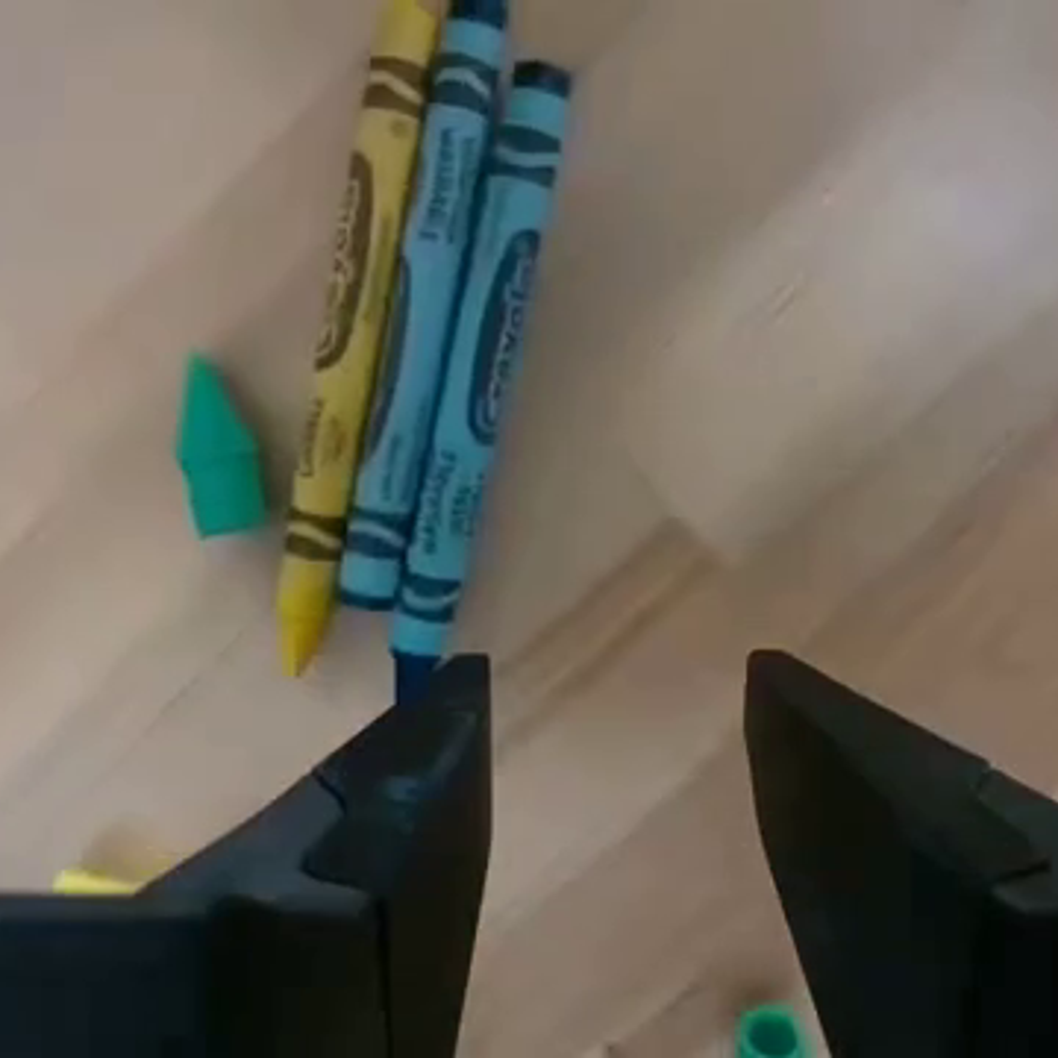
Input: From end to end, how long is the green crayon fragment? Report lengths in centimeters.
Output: 2.5 cm
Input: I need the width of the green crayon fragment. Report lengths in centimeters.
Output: 1.2 cm
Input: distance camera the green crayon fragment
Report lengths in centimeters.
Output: 13.3 cm
